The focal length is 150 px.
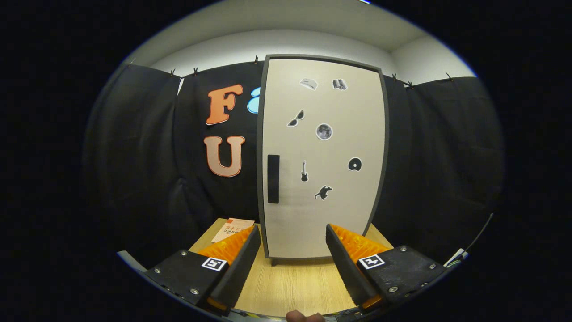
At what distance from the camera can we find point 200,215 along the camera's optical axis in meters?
0.876

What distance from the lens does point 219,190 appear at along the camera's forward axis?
2.813 ft

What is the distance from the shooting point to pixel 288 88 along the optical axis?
1.045 ft

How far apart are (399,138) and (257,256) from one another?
1.239 metres

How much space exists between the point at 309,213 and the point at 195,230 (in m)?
0.983

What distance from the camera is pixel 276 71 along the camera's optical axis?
0.308 meters

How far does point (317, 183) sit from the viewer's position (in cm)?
37.2

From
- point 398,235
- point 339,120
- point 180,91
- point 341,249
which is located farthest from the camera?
point 398,235

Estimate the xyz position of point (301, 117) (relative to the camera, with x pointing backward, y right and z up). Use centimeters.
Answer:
(-33.5, 2.6, 13.7)

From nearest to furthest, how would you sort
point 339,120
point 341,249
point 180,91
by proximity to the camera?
point 341,249 < point 339,120 < point 180,91

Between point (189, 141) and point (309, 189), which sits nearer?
point (309, 189)

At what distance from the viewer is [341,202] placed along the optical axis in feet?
1.263

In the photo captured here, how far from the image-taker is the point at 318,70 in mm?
303

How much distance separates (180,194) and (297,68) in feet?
3.417

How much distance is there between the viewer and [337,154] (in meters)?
0.352

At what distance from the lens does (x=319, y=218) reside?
1.312 feet

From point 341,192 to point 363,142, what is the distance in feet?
0.538

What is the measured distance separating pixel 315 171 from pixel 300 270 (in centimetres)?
52.5

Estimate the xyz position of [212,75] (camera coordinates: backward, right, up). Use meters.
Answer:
(-0.701, -0.536, 0.720)

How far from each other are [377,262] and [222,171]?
906 mm

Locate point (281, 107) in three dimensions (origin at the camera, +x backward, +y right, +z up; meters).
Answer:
(-0.331, -0.023, 0.166)

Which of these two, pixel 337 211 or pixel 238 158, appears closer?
pixel 337 211
